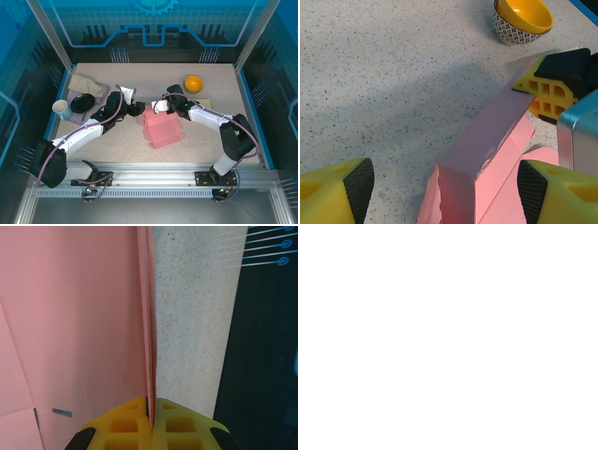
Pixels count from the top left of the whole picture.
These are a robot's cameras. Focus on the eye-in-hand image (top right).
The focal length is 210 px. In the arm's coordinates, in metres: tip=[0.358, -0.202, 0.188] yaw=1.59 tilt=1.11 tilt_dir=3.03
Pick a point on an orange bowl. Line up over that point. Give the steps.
Orange bowl: at (524, 12)
Going straight down, the gripper lands at: (403, 214)
Error right in the image ≈ 0.195 m
Error up in the image ≈ 0.356 m
Image right, in the arm's axes = (cos(yaw), sin(yaw)) = (cos(1.59), sin(1.59)) = (-0.019, 1.000)
Image up, in the arm's axes = (-sin(yaw), cos(yaw)) = (-1.000, -0.019)
Move = error right × image right + error up × image up = 0.195 × (-0.019, 1.000) + 0.356 × (-1.000, -0.019) = (-0.360, 0.188) m
New position = tip + move = (0.358, -0.202) + (-0.360, 0.188) = (-0.002, -0.014) m
Distance to move = √((-0.360)² + 0.188²) = 0.406 m
Lined up before the move (within 0.02 m)? 0.406 ≥ 0.02, so no
